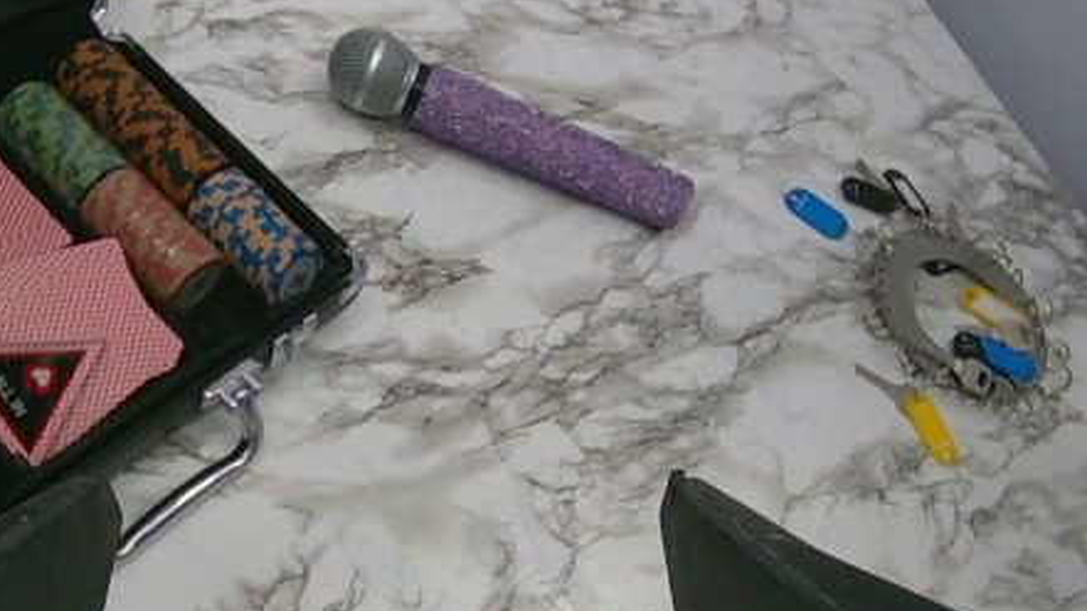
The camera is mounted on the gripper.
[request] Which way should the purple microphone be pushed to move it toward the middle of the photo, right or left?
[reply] right
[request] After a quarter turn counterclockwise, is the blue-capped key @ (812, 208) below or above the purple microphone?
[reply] above
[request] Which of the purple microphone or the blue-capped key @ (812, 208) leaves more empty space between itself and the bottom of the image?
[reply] the purple microphone
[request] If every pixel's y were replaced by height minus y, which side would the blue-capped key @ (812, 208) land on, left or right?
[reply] right
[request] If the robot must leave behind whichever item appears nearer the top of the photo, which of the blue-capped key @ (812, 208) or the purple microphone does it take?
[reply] the blue-capped key
